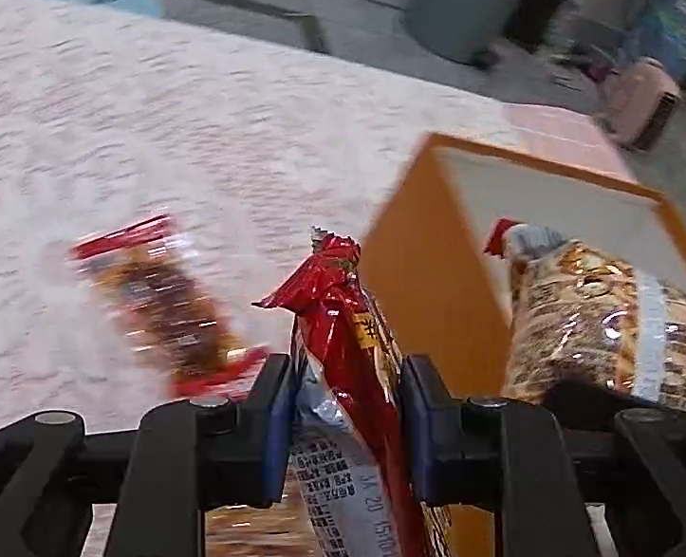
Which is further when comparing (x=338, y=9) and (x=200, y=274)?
(x=338, y=9)

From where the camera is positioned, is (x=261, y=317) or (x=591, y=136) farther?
(x=591, y=136)

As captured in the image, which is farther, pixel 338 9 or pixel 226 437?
pixel 338 9

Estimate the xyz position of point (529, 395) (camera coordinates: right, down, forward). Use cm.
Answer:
(4.9, 3.1, 18.2)

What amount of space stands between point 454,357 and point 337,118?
30.8 centimetres

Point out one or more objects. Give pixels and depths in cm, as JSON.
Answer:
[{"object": "red-edged packet", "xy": [163, 301], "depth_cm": 37.3}, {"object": "box", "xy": [429, 253], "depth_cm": 37.2}, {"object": "red snack bag", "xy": [343, 320], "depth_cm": 14.3}]

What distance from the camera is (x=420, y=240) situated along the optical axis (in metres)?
0.38

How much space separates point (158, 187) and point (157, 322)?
11.8cm

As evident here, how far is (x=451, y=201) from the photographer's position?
360mm

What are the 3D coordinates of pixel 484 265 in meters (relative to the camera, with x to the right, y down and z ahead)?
(0.066, -0.006, 0.327)

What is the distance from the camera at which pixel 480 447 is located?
0.358ft

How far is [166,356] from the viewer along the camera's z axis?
36.0cm

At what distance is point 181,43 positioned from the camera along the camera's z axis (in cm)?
57.0

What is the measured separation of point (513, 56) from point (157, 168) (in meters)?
1.78

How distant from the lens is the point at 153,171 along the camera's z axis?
1.494 feet

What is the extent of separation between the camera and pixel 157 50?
0.55m

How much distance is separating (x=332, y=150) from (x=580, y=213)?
0.648 feet

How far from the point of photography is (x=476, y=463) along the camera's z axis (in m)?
0.11
